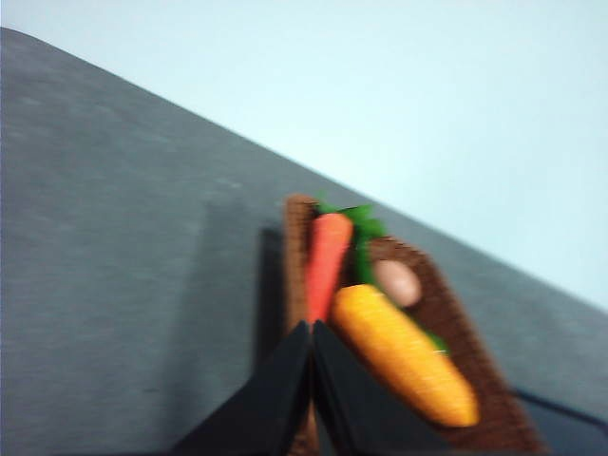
The distance from the red-orange carrot at pixel (325, 260) to the brown wicker basket at pixel (474, 375) is 160 millimetres.
The red-orange carrot at pixel (325, 260) has a depth from the camera of 390 millimetres.
In the real scene, the yellow-orange corn at pixel (405, 353) and the point at (361, 196) are separated by 481 millimetres, point to point.
Given the brown wicker basket at pixel (474, 375) and the tan egg at pixel (397, 282), the farther one from the lens is the tan egg.
The point at (17, 78) sits 494 millimetres from the camera.
